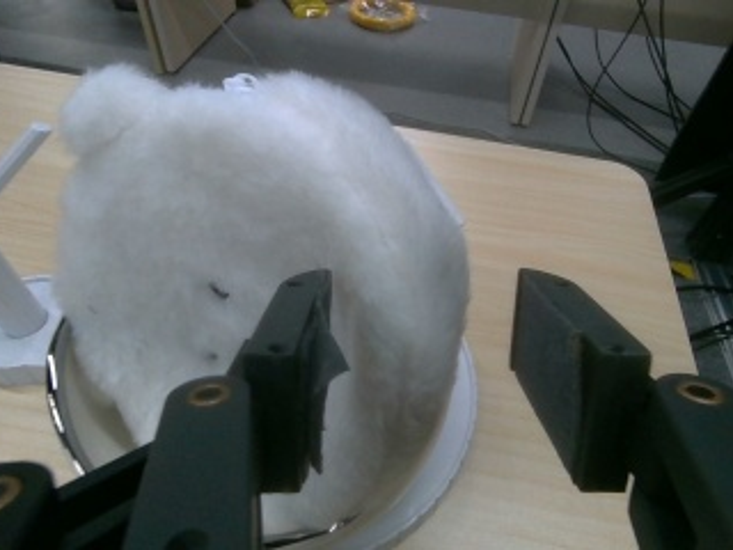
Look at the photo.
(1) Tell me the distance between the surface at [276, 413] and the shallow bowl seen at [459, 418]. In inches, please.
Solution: 7 inches
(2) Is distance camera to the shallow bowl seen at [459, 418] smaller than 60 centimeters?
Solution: Yes
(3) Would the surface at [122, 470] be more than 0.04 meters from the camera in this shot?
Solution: Yes
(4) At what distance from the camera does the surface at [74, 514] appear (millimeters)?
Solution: 58 millimeters
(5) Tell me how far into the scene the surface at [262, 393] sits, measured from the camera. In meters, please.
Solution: 0.07 meters
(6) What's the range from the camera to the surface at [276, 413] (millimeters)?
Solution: 70 millimeters
